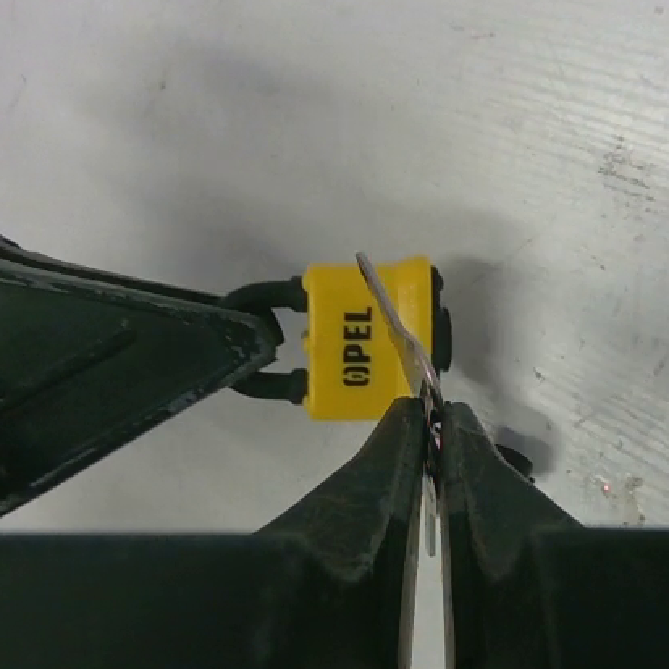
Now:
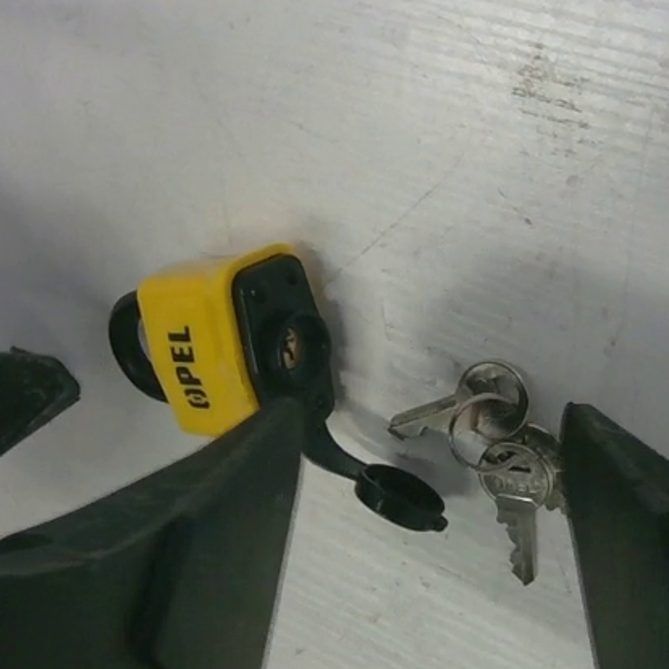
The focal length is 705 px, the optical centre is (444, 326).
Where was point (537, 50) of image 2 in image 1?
[619, 142]
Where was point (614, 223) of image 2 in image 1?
[668, 273]
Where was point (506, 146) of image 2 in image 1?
[590, 209]
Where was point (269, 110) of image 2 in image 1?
[414, 170]
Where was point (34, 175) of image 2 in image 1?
[229, 205]
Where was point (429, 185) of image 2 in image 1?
[529, 234]
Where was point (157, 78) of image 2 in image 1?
[333, 141]
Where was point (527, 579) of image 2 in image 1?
hidden
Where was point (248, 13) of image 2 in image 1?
[406, 99]
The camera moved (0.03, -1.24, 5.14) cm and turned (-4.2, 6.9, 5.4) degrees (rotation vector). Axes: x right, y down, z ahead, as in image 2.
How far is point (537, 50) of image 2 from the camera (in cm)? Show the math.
In image 1: (619, 142)
Lens distortion: small
With the camera's turn undone = (619, 142) rotated by (4.2, -6.9, -5.4) degrees = (514, 78)
Parallax in y = 78 - 50 = 28 px
Pixels from centre = 78 - 326 = -248 px
Depth = (focal length × move down - pixels from centre × move ahead) / parallax = (705 × (-1.24) - (-248) × 5.14) / 28 = (-874.2 - (-1274.72)) / 28 = 400.52 / 28 = 14.3 cm
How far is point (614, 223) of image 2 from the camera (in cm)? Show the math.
In image 1: (668, 273)
Lens distortion: small
With the camera's turn undone = (668, 273) rotated by (4.2, -6.9, -5.4) degrees = (571, 206)
Parallax in x = 571 - 614 = -43 px
Pixels from centre = 571 - 444 = 127 px
Depth = (focal length × move right - pixels from centre × move ahead) / parallax = (705 × 0.03 - 127 × 5.14) / (-43) = (21.15 - 652.78) / (-43) = -631.63 / (-43) = 14.7 cm
